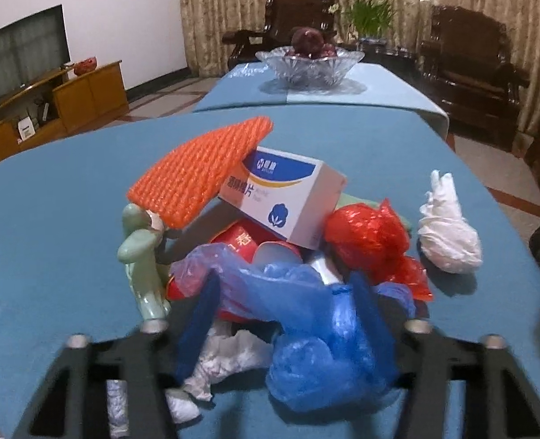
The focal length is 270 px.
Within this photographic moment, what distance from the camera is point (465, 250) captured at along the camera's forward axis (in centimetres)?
16.6

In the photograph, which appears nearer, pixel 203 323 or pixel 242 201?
pixel 203 323

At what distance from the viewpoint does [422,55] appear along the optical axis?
57.03 inches

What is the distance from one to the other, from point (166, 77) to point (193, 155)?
12.220 feet

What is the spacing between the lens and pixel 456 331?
0.495 feet

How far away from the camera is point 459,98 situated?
1.384m

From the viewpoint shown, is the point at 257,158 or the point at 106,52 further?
the point at 106,52

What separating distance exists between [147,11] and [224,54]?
124.2 cm

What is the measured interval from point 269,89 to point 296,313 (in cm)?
61.2

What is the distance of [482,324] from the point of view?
0.148 metres

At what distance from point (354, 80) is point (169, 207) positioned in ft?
2.306

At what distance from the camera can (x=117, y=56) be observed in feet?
7.860

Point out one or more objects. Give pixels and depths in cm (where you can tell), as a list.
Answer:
- blue-clothed table (41, 227)
- blue plastic bag (311, 343): 12.2 cm

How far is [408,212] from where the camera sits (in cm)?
25.1

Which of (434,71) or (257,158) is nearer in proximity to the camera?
(257,158)

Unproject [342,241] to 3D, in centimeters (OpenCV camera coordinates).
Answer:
(4.5, 1.4, 16.5)

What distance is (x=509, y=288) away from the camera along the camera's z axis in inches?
6.40

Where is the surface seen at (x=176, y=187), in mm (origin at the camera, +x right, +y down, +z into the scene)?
(-67, -23, 186)
